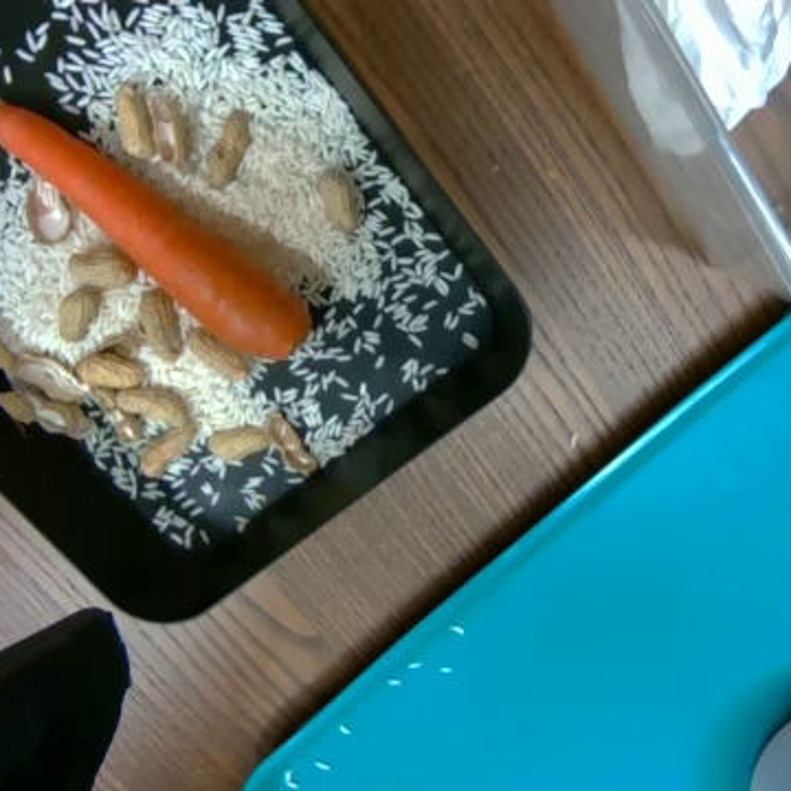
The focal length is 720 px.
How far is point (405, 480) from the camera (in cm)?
30.0
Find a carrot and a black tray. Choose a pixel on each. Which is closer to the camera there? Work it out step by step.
Carrot: at (231, 295), depth: about 24.7 cm
Black tray: at (159, 581), depth: about 28.4 cm
Compare the depths: 24.7 < 28.4
Answer: carrot
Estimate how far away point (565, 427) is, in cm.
29.7
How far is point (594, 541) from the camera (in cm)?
30.7
